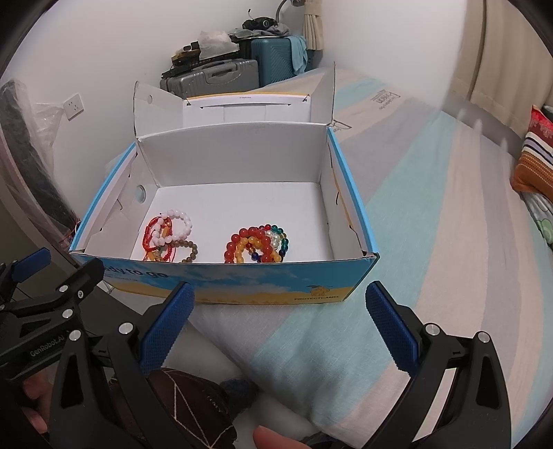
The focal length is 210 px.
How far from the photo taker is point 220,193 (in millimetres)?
367

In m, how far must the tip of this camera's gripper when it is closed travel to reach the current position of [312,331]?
0.141

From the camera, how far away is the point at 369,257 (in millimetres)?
164

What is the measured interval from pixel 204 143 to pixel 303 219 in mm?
205

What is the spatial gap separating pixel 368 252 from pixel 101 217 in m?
0.330

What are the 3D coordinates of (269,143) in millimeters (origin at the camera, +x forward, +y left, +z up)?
(323, 21, 131)

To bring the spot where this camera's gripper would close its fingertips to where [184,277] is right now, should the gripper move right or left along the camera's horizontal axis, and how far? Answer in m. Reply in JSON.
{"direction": "left", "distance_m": 0.091}

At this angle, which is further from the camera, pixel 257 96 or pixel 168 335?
pixel 257 96

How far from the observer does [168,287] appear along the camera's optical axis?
20.6 cm

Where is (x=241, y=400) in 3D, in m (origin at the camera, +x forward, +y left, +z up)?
(0.512, 0.132, -0.573)

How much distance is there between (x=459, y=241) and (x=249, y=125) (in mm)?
439

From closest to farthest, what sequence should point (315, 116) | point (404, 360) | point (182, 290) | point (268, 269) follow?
1. point (404, 360)
2. point (182, 290)
3. point (268, 269)
4. point (315, 116)

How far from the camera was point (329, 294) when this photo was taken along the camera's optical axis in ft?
0.741

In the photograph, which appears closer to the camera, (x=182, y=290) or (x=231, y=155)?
(x=182, y=290)

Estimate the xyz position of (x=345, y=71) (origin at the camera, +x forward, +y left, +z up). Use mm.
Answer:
(966, -366, 896)

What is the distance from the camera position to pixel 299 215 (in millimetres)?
338

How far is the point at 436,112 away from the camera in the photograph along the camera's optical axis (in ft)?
2.516

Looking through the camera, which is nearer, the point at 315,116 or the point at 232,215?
the point at 232,215

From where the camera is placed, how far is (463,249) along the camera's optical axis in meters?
0.297

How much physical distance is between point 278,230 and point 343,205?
0.106 meters

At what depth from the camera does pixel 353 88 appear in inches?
33.37

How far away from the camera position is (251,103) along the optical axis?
0.479 metres

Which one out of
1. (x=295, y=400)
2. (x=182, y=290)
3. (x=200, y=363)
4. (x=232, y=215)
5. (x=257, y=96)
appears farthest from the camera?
(x=200, y=363)

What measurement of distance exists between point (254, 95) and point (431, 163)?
0.528m

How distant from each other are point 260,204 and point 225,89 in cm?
76.6

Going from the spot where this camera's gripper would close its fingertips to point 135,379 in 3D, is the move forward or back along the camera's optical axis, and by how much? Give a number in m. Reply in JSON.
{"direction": "back", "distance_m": 0.092}

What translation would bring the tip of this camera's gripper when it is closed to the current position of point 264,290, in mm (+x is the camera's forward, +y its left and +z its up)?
(79, 19, -30)
